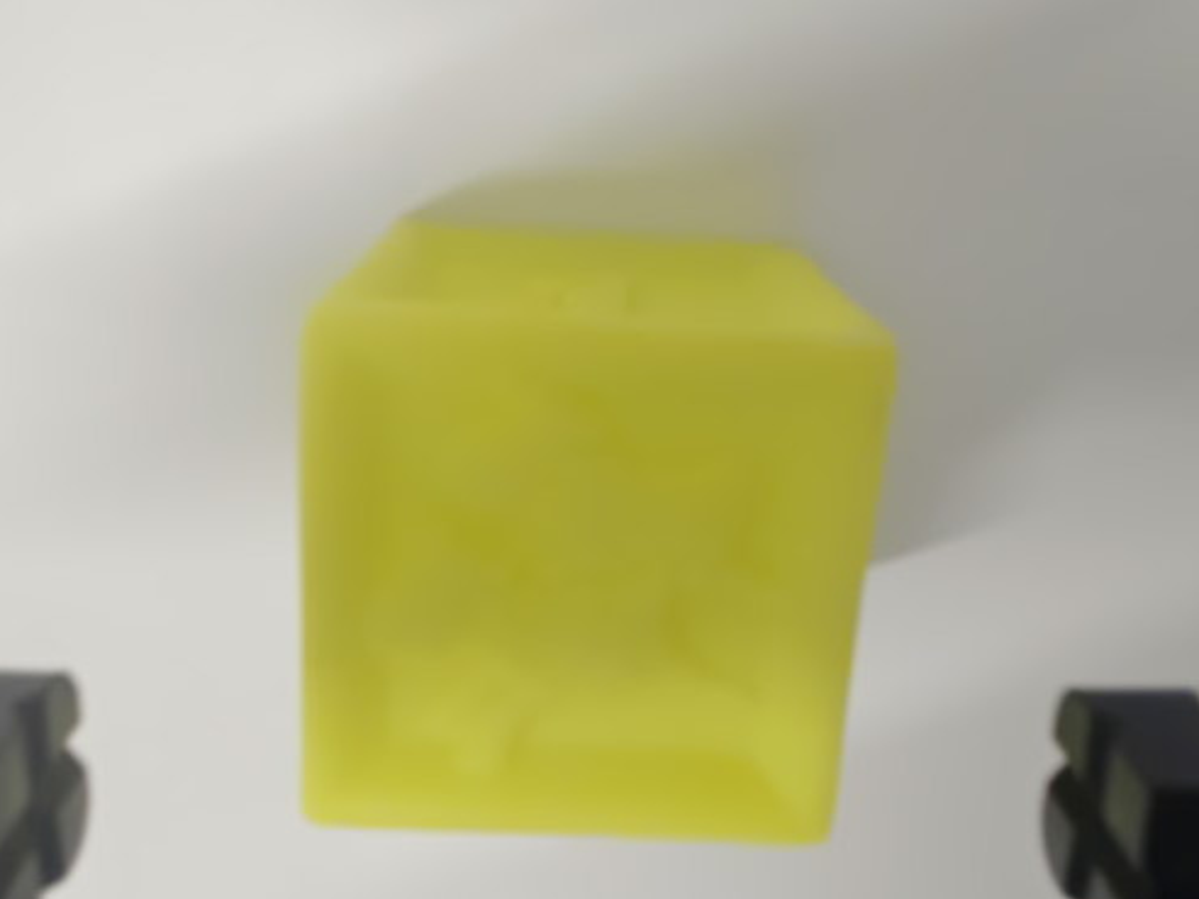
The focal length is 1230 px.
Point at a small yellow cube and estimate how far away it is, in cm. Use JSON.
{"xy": [593, 451], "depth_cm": 11.4}
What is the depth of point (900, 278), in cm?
16.5
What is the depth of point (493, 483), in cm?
11.5
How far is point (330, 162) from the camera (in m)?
0.160
